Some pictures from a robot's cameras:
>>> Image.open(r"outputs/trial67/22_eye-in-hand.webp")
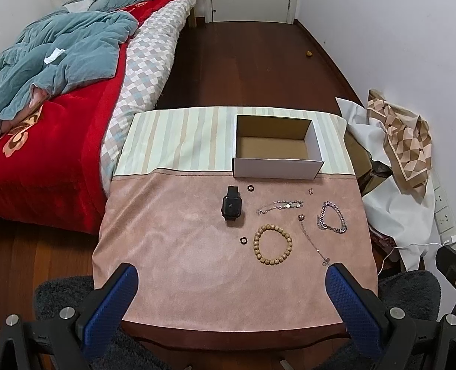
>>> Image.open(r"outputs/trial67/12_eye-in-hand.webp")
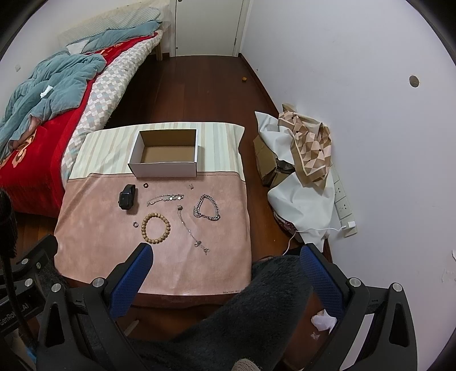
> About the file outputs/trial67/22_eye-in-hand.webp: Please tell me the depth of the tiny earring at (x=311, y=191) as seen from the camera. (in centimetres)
47cm.
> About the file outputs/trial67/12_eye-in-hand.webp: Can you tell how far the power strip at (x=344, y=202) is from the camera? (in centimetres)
71cm.
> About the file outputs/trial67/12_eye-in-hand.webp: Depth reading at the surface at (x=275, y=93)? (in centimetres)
125cm.
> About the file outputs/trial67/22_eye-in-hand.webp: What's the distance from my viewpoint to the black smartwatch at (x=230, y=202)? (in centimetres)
41cm.
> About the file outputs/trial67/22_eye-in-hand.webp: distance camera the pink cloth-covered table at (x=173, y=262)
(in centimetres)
40cm.
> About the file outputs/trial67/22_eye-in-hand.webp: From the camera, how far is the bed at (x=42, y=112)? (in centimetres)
57cm.
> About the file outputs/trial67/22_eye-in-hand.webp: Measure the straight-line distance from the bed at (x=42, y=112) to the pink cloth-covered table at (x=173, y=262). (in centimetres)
70cm.
